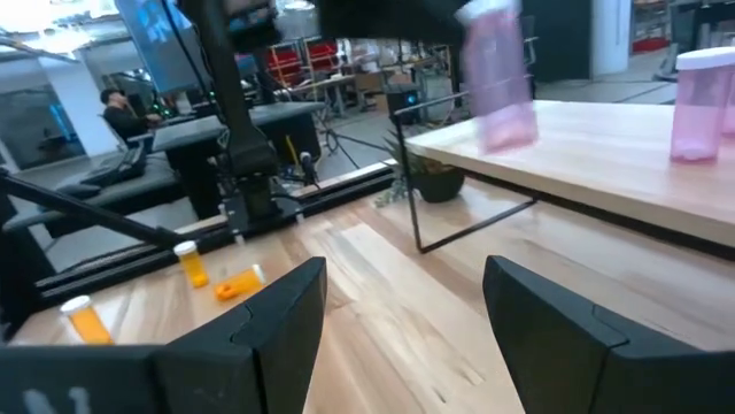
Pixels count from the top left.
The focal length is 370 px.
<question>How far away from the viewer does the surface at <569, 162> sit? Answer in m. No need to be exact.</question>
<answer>It's 0.26 meters away.</answer>
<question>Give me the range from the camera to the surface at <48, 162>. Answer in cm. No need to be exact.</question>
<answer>370 centimeters, roughly.</answer>
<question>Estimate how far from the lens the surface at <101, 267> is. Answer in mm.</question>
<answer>Depth: 613 millimeters.</answer>
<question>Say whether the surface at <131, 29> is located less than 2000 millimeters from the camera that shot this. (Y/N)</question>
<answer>Y.</answer>
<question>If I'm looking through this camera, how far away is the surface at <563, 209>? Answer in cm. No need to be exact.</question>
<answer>Its depth is about 51 centimeters.</answer>
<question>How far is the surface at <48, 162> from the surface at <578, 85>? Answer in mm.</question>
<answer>My estimate is 6329 millimeters.</answer>
